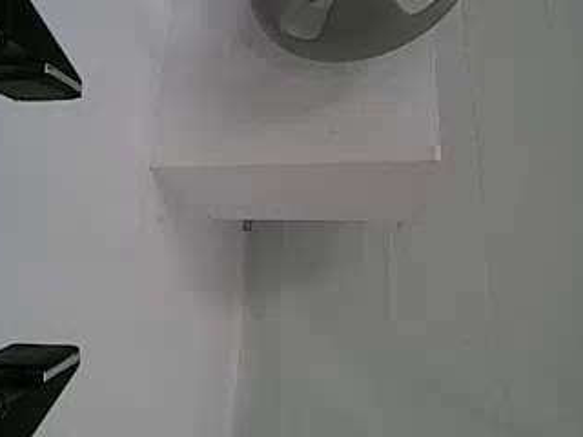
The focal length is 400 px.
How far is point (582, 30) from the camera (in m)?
1.118
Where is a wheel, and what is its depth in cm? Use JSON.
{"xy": [345, 35], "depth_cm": 46.2}
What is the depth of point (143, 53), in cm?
56.4
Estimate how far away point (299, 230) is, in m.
1.085
